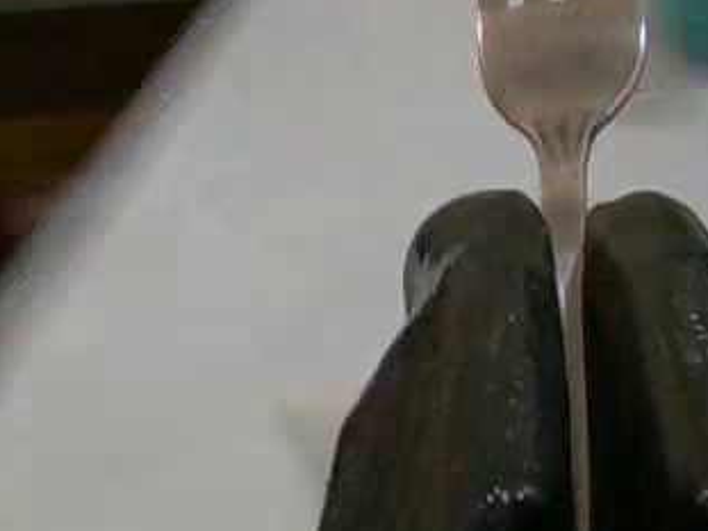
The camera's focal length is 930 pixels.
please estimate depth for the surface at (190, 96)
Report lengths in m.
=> 0.34 meters.
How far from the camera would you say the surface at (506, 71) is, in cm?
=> 12 centimeters.
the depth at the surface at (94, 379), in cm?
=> 22 centimeters.
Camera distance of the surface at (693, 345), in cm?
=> 7 centimeters.
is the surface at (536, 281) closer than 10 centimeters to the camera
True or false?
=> True.
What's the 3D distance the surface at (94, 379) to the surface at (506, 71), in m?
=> 0.13 meters.
